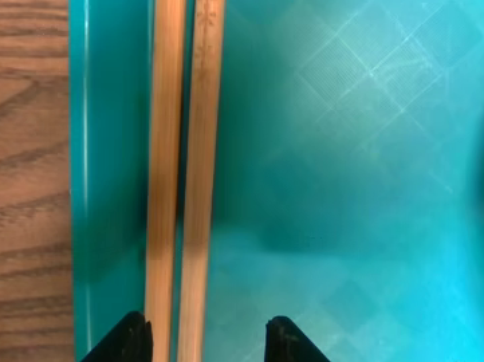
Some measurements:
Operator: fingertips to the teal tray @ (405,39), full move in tool frame pls
Answer in meters. Reply in plain English.
Robot: It needs 0.050 m to the right, 0.056 m up and 0.043 m forward.
